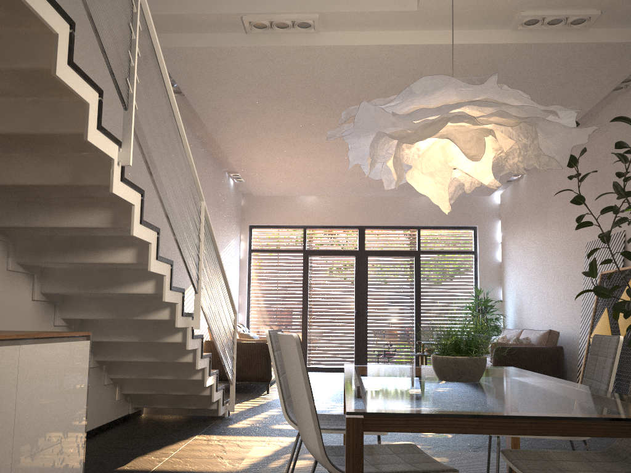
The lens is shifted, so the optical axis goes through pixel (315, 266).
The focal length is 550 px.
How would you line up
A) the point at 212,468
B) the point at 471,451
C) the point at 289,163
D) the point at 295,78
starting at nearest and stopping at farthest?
the point at 212,468 → the point at 471,451 → the point at 295,78 → the point at 289,163

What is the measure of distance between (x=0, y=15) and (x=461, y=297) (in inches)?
382

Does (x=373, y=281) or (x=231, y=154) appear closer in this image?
(x=231, y=154)

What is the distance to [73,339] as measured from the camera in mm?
2957

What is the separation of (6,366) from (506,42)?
14.9 feet

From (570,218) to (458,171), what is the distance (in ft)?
18.2

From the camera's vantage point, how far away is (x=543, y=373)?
7123mm

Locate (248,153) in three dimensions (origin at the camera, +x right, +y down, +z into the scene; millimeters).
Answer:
(-983, -1660, 8021)

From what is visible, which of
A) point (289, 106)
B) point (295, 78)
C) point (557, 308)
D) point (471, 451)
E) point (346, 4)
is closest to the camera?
point (471, 451)

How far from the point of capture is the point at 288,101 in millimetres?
6106

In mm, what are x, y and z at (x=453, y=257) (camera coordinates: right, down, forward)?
(2757, -175, 10874)

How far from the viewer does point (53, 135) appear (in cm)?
255

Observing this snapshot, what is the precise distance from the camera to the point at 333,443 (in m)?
4.37

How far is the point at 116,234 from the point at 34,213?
1.50 ft

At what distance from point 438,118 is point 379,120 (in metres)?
0.24

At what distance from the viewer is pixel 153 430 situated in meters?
4.76

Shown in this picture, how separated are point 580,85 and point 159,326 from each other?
15.7 feet

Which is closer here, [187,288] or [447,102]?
[447,102]

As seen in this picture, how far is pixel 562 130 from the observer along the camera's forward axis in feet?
7.41

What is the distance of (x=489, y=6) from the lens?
445 cm

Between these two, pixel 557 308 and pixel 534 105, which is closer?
pixel 534 105

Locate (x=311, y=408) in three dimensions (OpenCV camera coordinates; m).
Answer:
(-0.01, 0.46, 1.78)

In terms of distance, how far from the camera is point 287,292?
11.0 meters
